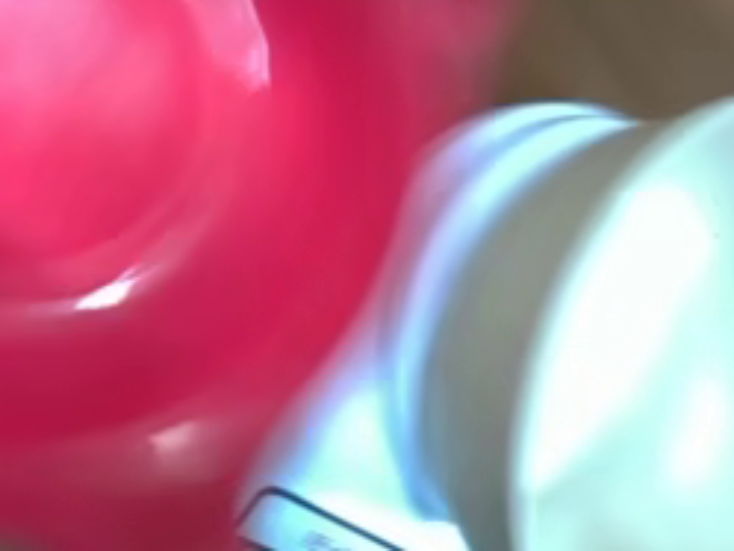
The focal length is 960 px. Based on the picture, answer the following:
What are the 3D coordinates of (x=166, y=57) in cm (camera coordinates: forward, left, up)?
(22.9, 4.6, 5.0)

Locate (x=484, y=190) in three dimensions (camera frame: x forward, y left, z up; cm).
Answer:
(26.5, -3.3, 2.3)

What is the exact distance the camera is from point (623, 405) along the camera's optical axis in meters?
0.319

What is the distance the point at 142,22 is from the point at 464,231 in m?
0.096

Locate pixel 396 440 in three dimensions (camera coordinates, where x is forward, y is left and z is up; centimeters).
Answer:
(28.1, -0.9, -4.9)

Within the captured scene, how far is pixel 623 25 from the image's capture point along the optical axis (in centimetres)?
34.2

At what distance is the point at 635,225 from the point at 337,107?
10.7 cm

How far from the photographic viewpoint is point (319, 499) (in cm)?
27.4

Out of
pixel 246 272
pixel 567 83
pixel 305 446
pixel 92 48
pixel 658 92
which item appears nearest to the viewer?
pixel 92 48

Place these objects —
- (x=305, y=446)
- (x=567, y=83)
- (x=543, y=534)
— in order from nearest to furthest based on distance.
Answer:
1. (x=305, y=446)
2. (x=543, y=534)
3. (x=567, y=83)

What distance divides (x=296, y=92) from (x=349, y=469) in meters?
0.109

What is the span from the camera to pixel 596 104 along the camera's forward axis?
1.118 ft

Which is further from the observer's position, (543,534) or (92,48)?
(543,534)

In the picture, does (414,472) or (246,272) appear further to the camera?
(414,472)

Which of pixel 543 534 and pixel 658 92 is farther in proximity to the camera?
pixel 658 92

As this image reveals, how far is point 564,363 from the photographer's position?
0.297m

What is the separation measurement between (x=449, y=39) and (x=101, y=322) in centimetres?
14.3

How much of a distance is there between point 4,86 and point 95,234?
37 mm

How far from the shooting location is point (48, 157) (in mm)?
218

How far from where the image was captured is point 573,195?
0.224 meters

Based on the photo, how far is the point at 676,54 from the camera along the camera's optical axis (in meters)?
0.359

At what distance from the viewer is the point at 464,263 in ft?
0.822

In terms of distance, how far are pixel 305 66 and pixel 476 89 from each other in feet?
0.285
